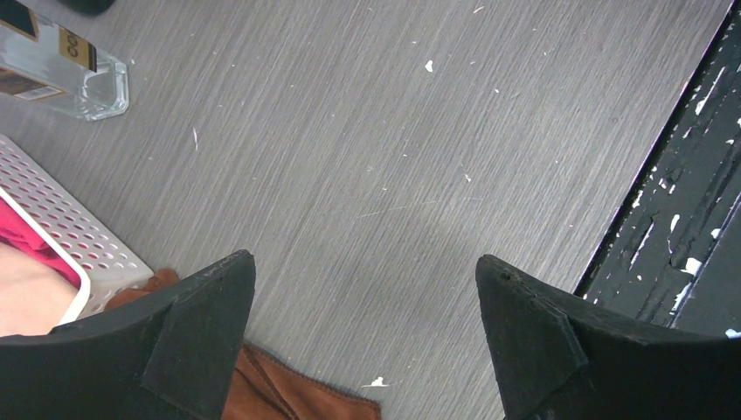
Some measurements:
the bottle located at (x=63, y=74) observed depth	340 mm.
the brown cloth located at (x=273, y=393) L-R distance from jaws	80 mm to the left.
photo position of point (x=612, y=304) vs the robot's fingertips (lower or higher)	Lower.
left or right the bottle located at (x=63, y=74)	Left.
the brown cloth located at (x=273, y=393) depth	321 mm.
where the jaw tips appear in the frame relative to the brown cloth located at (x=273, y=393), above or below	Above.
